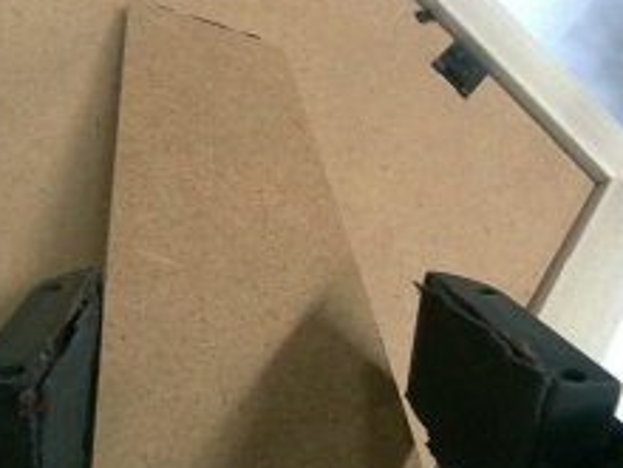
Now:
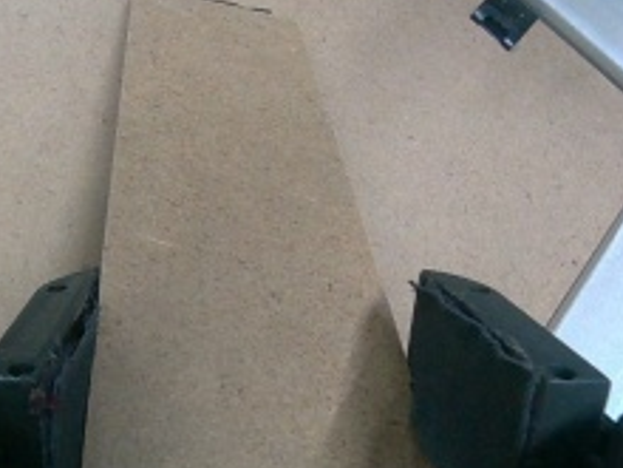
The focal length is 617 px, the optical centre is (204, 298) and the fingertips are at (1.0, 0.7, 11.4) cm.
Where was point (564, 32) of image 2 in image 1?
[510, 88]
